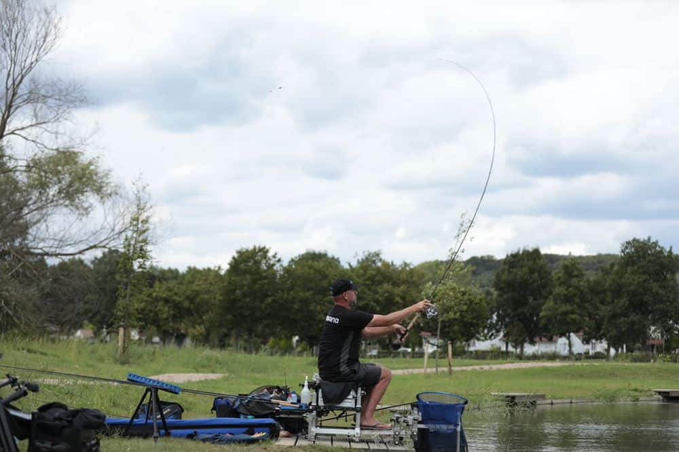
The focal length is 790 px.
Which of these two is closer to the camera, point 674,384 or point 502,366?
point 674,384

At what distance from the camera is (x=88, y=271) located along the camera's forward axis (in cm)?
3142

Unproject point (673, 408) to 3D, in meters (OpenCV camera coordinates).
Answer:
(8.30, 4.52, 19.55)

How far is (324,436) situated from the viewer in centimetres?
877

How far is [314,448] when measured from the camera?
8391mm

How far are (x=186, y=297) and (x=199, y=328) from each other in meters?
3.17

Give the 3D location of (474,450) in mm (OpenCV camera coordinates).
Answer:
(1846, 3083, 10789)

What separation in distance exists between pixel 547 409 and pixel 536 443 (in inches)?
288

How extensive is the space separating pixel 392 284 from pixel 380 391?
6187 centimetres

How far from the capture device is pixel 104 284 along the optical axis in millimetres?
50812

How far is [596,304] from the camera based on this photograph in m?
70.0

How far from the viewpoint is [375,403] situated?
328 inches

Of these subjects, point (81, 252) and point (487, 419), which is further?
point (81, 252)

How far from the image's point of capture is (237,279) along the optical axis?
64.0 meters

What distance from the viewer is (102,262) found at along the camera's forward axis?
120 ft

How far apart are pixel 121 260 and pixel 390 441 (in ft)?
70.3

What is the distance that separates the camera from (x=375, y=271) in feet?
224

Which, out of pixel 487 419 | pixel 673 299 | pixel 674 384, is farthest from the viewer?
pixel 673 299

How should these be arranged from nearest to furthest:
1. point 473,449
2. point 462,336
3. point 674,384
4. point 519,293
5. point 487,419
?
point 473,449 < point 487,419 < point 674,384 < point 462,336 < point 519,293

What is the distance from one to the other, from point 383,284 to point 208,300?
53.7ft

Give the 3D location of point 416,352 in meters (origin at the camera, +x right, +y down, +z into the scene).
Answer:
(7.59, 12.47, 77.56)

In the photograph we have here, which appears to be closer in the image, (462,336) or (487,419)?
(487,419)

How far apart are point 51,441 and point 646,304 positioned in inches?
2509
